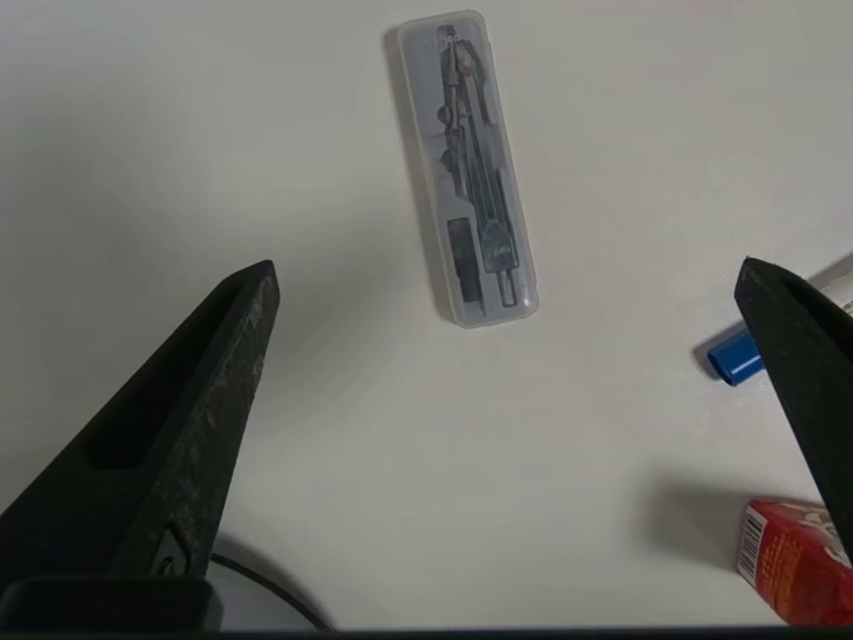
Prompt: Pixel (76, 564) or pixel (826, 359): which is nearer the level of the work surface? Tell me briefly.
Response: The one that's lower is pixel (826, 359).

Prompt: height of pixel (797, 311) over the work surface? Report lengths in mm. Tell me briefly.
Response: Pixel (797, 311) is 170 mm above the work surface.

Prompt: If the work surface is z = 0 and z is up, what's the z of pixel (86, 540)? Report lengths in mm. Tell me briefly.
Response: Measured up from the work surface, pixel (86, 540) is at 210 mm.

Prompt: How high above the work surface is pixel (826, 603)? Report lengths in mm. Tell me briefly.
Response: Measured up from the work surface, pixel (826, 603) is at 65 mm.

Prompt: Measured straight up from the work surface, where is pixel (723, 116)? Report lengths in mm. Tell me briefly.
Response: Relative to the work surface, the height of pixel (723, 116) is 0 mm.

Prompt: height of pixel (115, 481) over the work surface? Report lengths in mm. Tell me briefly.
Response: Relative to the work surface, the height of pixel (115, 481) is 204 mm.

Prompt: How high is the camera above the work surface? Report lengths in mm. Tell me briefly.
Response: The camera is 273 mm above the work surface.

